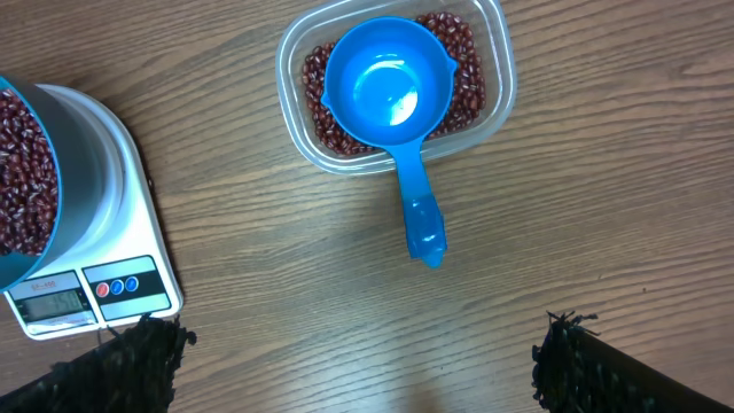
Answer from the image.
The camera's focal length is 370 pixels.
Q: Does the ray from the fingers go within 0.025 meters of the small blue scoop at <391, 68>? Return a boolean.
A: false
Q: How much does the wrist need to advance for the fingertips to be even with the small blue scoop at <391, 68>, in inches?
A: 9.4 inches
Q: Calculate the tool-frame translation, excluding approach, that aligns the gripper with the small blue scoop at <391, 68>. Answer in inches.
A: right by 0.8 inches, up by 1.9 inches
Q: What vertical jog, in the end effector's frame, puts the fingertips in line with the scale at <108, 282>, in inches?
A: down by 5.2 inches
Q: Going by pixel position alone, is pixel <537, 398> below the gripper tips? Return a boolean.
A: true
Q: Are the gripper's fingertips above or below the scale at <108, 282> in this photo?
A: below
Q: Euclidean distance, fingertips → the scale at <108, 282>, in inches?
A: 13.2 inches
